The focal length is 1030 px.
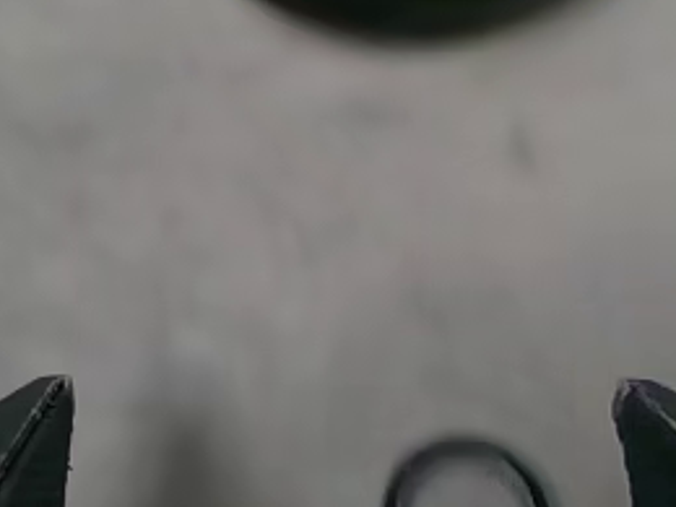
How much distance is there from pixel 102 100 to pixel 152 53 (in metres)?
0.010

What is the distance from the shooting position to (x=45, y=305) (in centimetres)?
12.8

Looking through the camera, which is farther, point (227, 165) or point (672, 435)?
point (227, 165)

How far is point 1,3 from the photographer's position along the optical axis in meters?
0.149

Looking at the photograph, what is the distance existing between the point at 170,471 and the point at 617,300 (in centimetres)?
6.2

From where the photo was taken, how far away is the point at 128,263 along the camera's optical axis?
13.3 centimetres

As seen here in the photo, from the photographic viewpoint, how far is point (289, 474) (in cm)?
12.4

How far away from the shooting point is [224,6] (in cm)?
15.1

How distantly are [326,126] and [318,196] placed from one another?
0.011 m

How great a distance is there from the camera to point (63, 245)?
132 mm

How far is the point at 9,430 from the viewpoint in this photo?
0.282 ft

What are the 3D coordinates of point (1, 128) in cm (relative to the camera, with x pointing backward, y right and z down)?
(-14.0, -4.7, -1.8)

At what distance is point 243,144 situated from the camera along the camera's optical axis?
0.142 meters

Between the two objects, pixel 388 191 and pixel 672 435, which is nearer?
pixel 672 435

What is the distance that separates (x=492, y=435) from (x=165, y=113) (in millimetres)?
62

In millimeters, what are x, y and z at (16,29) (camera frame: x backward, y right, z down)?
(-147, -47, -33)

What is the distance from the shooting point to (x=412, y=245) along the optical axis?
0.458 feet

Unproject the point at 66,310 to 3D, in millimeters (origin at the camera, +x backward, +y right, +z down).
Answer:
(-128, -35, 7)

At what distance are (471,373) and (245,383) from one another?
29mm

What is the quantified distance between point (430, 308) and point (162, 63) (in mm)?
52
